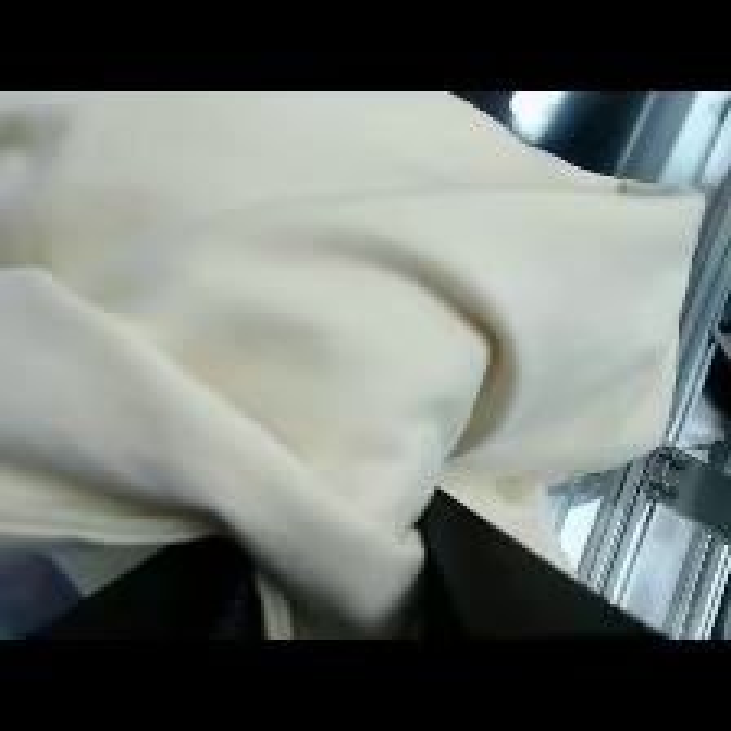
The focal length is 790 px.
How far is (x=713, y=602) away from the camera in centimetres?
57.1

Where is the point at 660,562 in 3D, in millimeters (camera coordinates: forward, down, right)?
(536, 127, 219)

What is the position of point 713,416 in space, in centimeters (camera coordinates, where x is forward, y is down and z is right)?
(56.3, 2.7, 26.8)

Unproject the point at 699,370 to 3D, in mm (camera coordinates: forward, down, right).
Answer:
(531, -5, 244)

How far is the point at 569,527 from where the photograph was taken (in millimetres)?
477

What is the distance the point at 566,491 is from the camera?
1.543 feet

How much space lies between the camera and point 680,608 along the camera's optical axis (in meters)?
0.561

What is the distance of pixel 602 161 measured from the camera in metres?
0.472

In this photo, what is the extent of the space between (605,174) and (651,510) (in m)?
0.214

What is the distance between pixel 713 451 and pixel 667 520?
0.077m

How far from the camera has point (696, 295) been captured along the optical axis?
544 millimetres

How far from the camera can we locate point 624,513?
49.8 centimetres

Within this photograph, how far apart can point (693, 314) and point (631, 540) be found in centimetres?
16.4

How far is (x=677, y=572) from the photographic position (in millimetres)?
557

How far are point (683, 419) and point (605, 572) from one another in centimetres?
11.6

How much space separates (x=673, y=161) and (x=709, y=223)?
6.7cm

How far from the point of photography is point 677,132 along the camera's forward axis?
523mm
